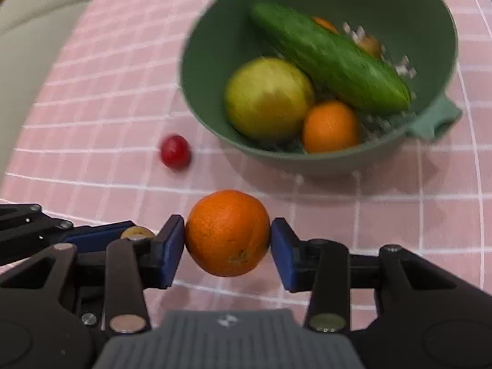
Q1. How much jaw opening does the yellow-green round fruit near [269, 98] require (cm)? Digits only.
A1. 6.4

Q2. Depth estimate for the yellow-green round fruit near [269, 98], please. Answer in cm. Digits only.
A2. 22.9

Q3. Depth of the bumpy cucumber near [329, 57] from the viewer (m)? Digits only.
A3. 0.212

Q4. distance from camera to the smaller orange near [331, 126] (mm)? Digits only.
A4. 214

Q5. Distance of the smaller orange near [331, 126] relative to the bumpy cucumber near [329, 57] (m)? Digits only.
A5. 0.046

